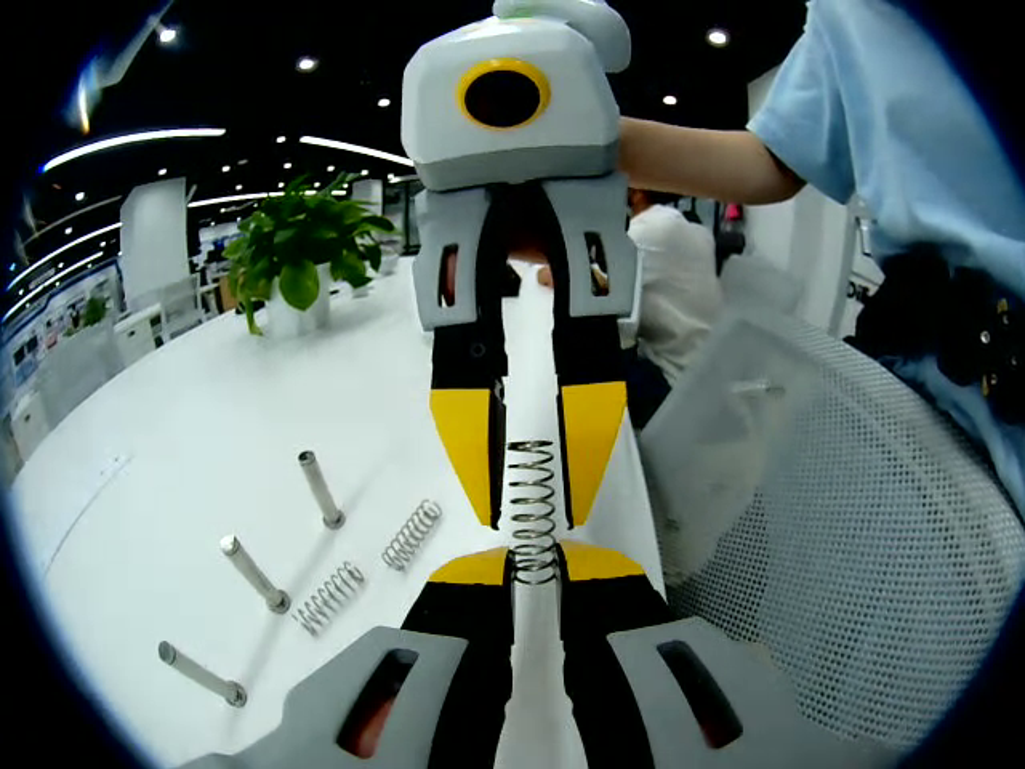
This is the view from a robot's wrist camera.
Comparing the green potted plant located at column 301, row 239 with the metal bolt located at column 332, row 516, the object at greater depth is the green potted plant.
